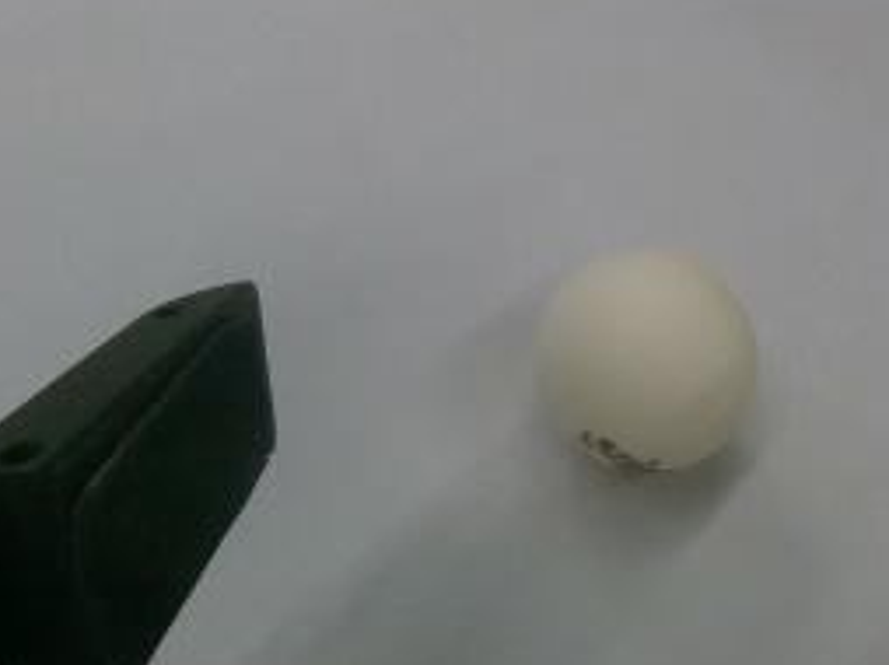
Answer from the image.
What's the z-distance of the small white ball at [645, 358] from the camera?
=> Roughly 12 cm.
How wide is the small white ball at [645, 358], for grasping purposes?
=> Approximately 4 cm.
